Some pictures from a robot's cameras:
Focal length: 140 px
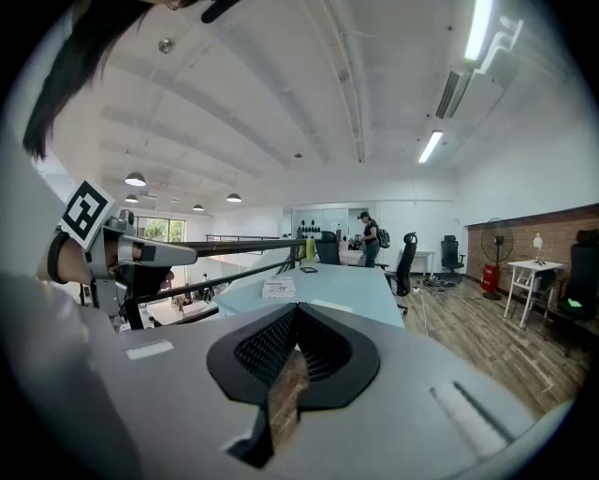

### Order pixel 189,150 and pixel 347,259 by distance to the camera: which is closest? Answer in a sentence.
That's pixel 347,259.

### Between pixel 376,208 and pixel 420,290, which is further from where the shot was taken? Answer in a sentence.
I'd go with pixel 376,208.

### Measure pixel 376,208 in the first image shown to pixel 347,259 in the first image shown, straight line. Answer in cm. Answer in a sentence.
It comes to 229 cm.

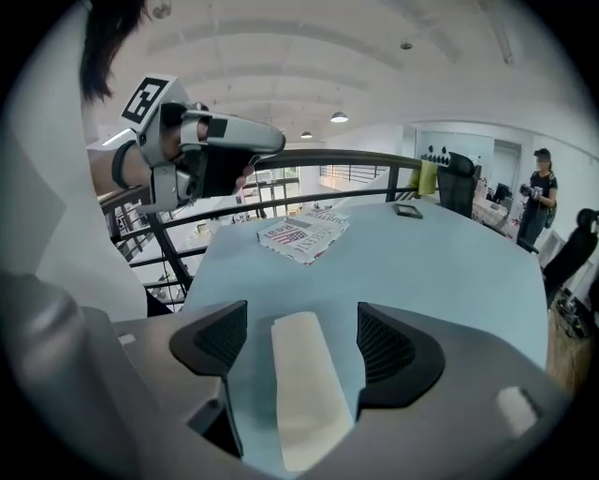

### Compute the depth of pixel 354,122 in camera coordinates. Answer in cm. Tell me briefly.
Looks like 410 cm.

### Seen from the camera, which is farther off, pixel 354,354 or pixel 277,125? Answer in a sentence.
Pixel 277,125 is the farther one.

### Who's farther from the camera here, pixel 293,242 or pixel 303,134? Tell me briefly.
Pixel 303,134, by depth.

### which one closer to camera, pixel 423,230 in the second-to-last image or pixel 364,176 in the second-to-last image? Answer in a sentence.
I'd say pixel 423,230 in the second-to-last image.

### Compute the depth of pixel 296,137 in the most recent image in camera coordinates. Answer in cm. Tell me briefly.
Depth: 564 cm.

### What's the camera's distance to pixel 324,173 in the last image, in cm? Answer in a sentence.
The camera is 617 cm from pixel 324,173 in the last image.

